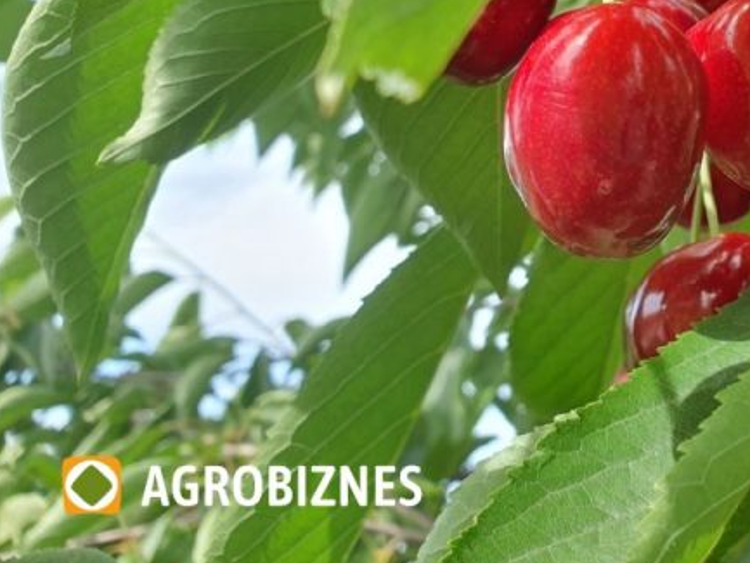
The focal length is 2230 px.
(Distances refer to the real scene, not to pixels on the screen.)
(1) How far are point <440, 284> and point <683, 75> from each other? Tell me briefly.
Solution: 4.8 inches
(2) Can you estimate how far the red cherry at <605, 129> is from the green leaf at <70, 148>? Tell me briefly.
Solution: Approximately 4.3 inches.
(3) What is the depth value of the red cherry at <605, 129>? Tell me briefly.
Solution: About 9.0 inches from the camera.
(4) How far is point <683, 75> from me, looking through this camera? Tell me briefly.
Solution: The camera is 9.2 inches from point <683, 75>.
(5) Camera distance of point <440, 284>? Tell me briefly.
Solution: Maybe 13.5 inches.
